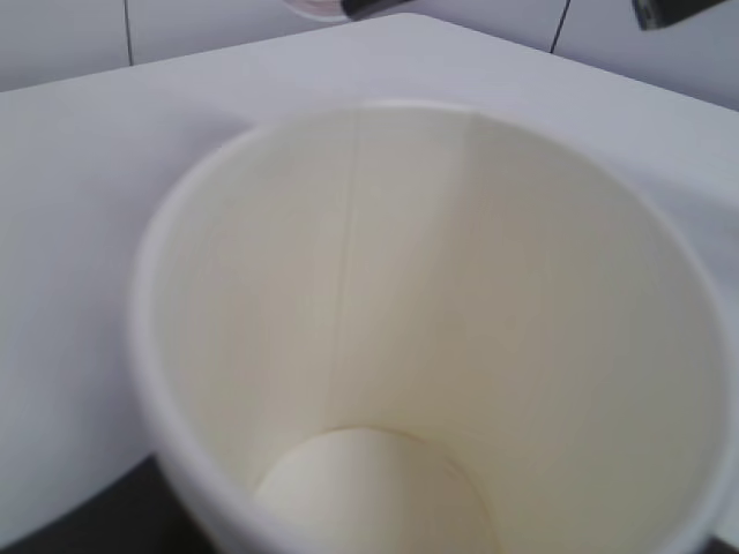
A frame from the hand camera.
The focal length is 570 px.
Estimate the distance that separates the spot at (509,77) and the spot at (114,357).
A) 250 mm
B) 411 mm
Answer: B)
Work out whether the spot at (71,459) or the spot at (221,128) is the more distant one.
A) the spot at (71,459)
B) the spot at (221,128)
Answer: B)
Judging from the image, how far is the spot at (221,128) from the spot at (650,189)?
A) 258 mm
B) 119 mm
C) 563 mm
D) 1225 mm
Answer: A)
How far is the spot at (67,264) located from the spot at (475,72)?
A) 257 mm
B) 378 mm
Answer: B)
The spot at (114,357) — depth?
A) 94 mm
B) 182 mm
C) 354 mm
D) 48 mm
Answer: B)
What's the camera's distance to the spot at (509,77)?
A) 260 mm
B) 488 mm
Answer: B)
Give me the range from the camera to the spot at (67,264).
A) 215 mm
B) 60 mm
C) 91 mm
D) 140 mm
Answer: A)
